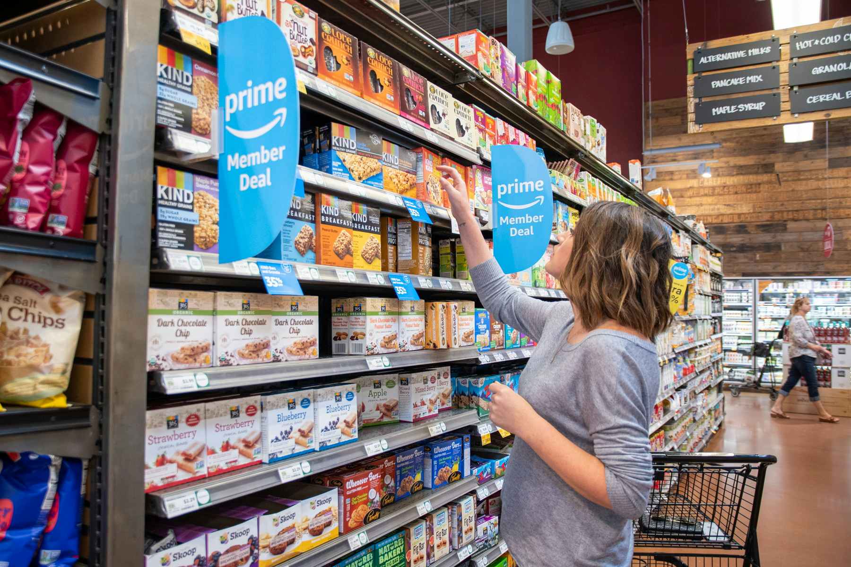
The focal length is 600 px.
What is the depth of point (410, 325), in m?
2.541
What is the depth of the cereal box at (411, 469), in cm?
259.6
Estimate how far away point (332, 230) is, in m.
2.172
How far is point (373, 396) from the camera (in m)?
2.520
